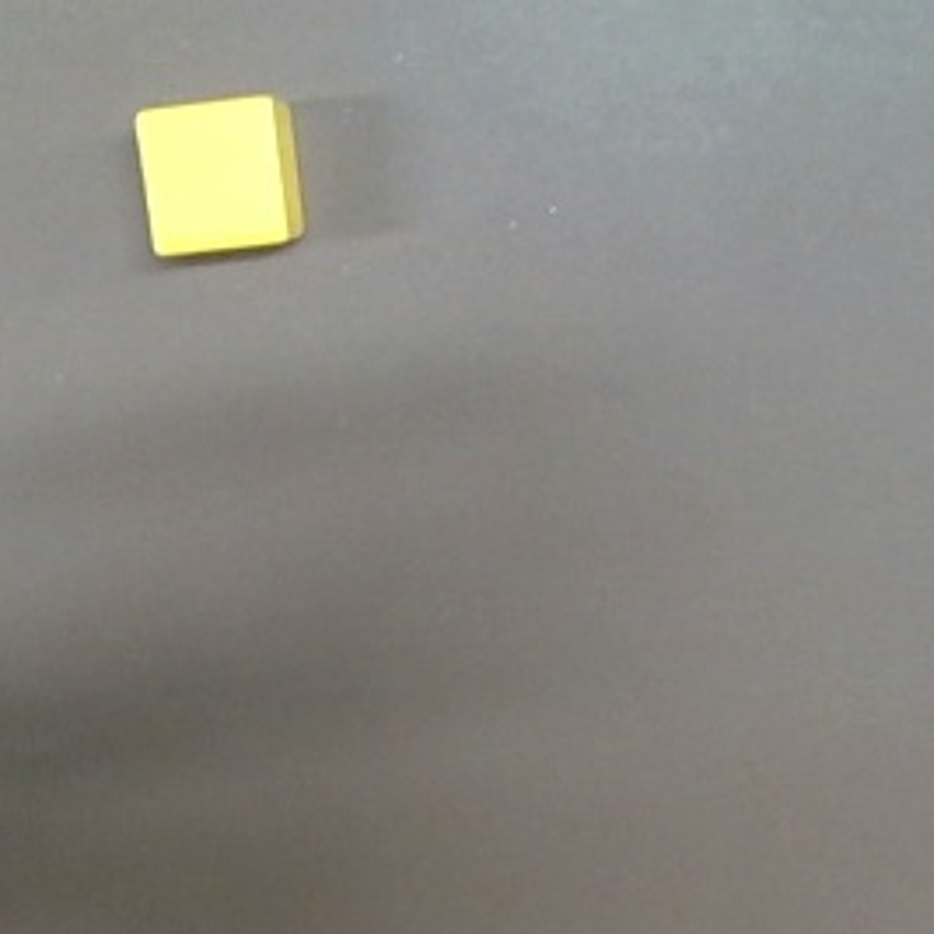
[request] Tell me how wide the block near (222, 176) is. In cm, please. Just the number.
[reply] 5.4
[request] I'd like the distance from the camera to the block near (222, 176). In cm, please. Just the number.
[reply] 48.4
